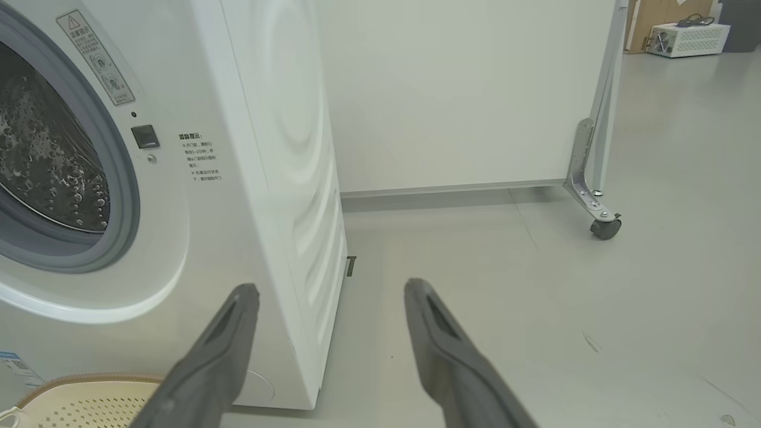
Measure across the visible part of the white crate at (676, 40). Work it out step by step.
Actual size ≈ 41.4 cm
Edge pixels: (647, 40), (725, 40)
Size in the image = 725 − 647 = 78 px
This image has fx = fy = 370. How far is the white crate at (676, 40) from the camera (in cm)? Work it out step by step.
Depth = focal length × actual size / size in the image = 370 × 41.4 / 78 = 196.4 cm
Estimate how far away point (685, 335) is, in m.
0.612
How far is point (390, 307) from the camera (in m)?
0.770
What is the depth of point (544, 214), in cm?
95.8
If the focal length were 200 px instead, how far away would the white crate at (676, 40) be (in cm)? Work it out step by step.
Depth = focal length × actual size / size in the image = 200 × 41.4 / 78 = 106.2 cm
